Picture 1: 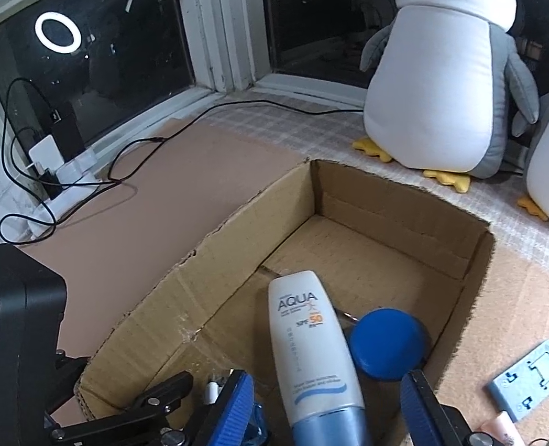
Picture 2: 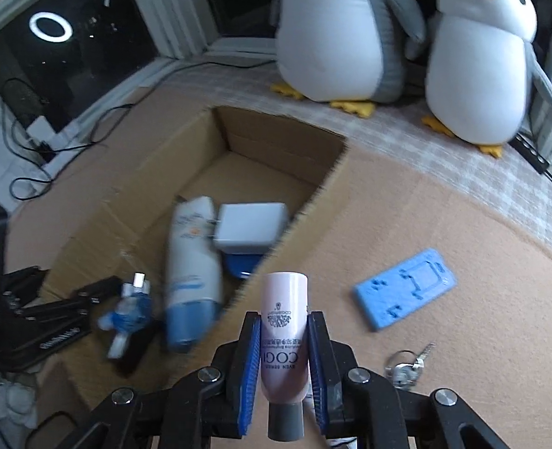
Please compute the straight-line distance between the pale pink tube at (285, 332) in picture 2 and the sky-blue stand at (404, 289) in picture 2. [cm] I'd say 12.8 centimeters.
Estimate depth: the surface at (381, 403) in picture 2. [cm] The depth is 6.0 centimeters.
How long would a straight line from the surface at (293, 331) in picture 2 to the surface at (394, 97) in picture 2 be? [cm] Looks like 31.6 centimeters.
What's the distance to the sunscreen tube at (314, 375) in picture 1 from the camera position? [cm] The camera is 16.6 centimeters from the sunscreen tube at (314, 375) in picture 1.
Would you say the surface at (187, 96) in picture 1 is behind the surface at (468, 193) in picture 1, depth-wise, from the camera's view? Yes
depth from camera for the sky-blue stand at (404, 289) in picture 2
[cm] Close to 18.9 centimeters.
